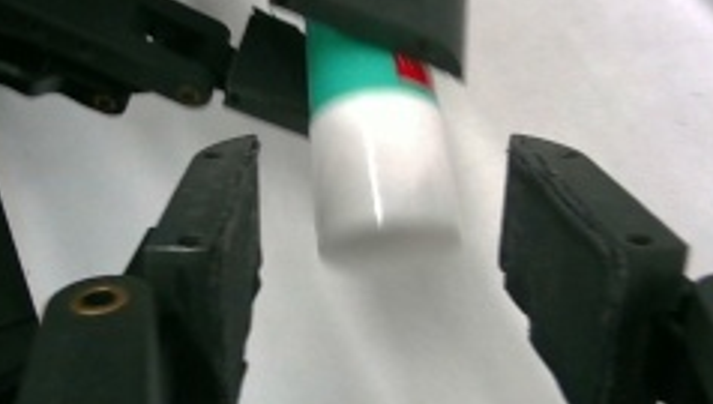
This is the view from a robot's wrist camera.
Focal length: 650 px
From the viewpoint of this photo, point (325, 46) is 0.125 m away.
From the look of it, point (525, 1) is 0.193 m from the camera.
Point (55, 133) lies at roughly 0.225 m from the camera.
The direct distance between point (525, 1) and point (55, 133) works out to 0.165 m.
